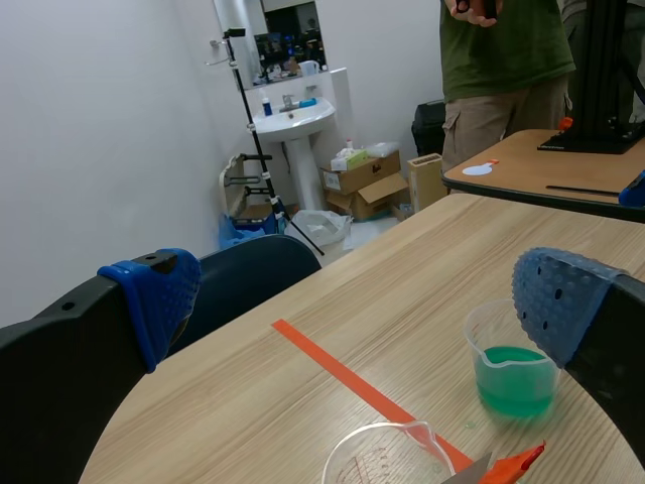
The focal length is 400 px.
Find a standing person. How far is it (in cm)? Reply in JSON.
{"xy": [505, 61], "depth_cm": 111.8}
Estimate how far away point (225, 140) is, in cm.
246.0
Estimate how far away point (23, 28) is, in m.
1.02
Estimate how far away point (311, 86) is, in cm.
255.2
